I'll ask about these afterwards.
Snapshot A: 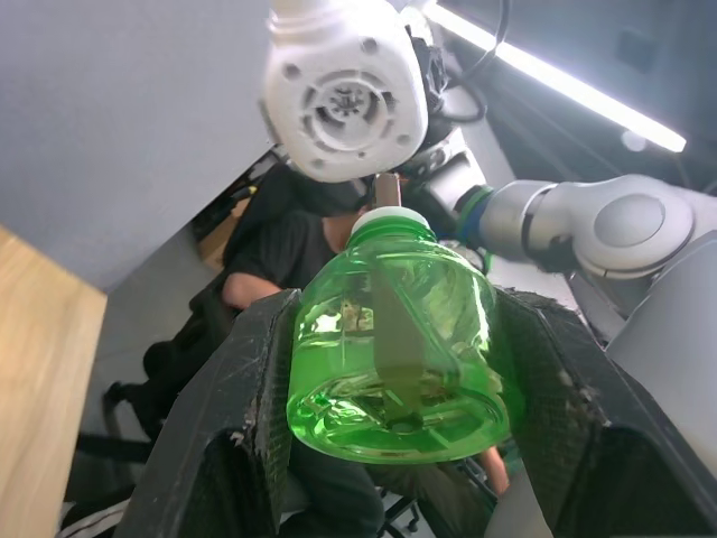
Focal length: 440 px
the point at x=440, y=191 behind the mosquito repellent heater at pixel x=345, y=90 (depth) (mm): 199
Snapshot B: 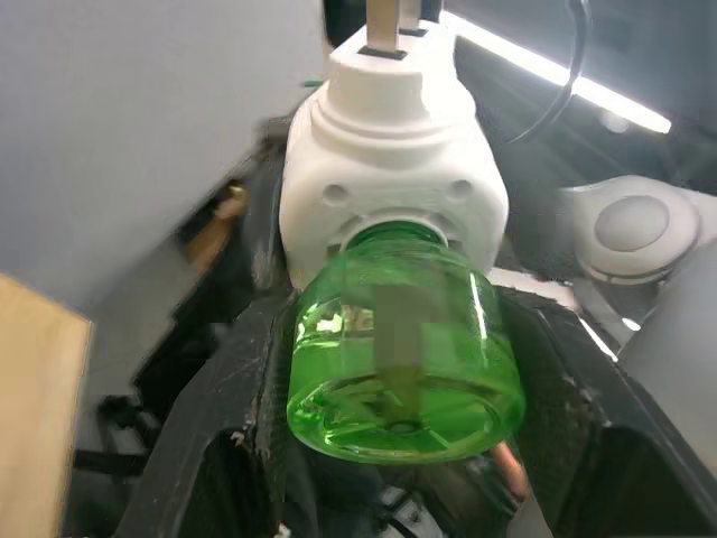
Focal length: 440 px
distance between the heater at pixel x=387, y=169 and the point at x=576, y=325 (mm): 46
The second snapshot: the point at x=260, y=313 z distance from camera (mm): 82
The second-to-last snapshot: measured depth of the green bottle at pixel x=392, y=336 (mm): 76
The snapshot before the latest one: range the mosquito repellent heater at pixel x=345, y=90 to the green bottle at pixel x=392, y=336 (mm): 90
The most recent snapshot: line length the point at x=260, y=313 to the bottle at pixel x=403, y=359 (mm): 28
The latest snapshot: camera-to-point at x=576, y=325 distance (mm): 75
